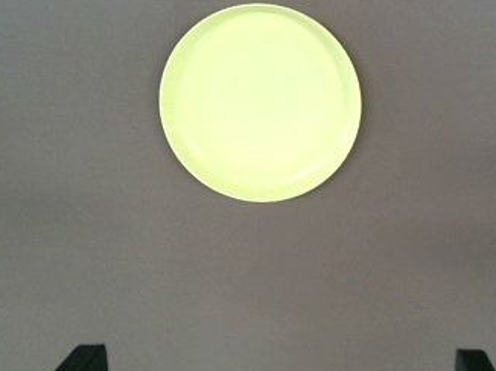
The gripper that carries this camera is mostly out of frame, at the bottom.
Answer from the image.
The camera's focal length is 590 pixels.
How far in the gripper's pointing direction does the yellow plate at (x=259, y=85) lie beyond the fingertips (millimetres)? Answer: 397
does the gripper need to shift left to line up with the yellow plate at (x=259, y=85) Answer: Yep.
